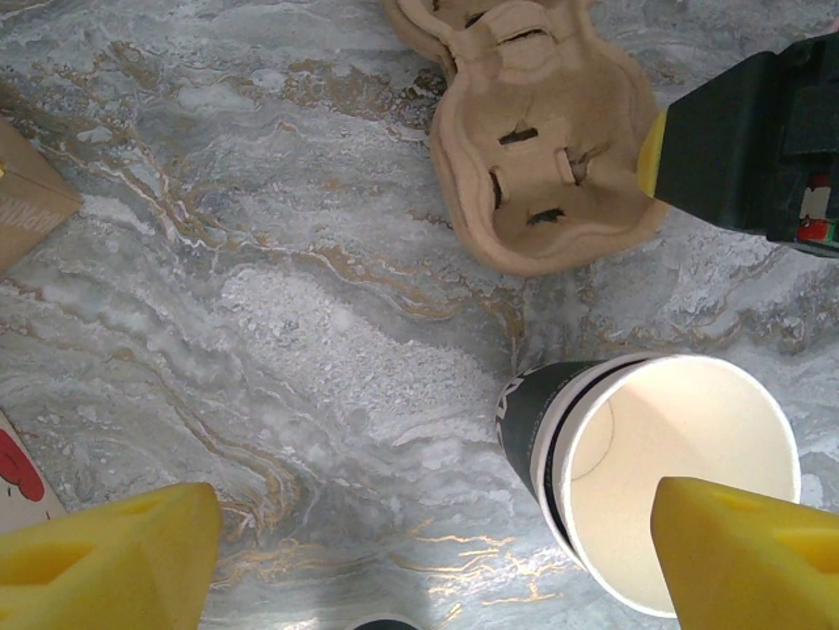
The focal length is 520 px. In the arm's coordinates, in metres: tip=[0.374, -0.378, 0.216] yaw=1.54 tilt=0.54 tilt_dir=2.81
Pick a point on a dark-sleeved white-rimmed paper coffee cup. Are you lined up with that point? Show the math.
Dark-sleeved white-rimmed paper coffee cup: at (688, 433)
Where the gripper would land: (371, 401)
Error right in the picture ≈ 0.133 m
Error up in the picture ≈ -0.008 m
Picture right, in the arm's axes = (cos(yaw), sin(yaw)) = (cos(1.54), sin(1.54)) = (0.031, 1.000)
Picture up, in the arm's axes = (-sin(yaw), cos(yaw)) = (-1.000, 0.031)
Move = error right * picture right + error up * picture up = 0.133 * (0.031, 1.000) + (-0.008) * (-1.000, 0.031) = (0.012, 0.133) m
Target = tip + move = (0.374, -0.378) + (0.012, 0.133) = (0.386, -0.245) m
Distance to move = sqrt(0.012^2 + 0.133^2) = 0.134 m
Lined up (within 0.02 m)? 0.134 >= 0.02, so no
